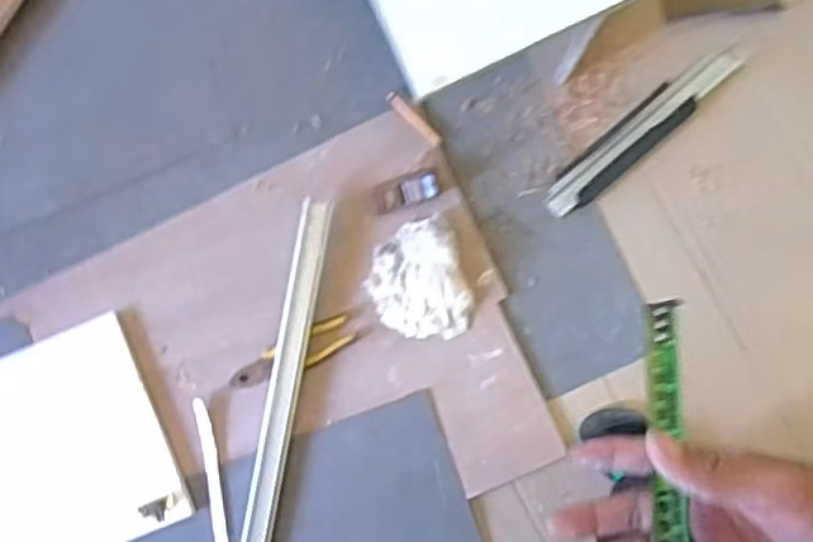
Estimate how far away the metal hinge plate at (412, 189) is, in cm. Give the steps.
Endpoints: (375, 202), (441, 183)
True size ~ 10.3 cm
Apparent size = sqrt((441 - 375)**2 + (202 - 183)**2) = 69 px
Focal length ~ 790 px
Distance from the camera = focal length * true size / apparent size = 790 * 10.3 / 69 = 117.9 cm
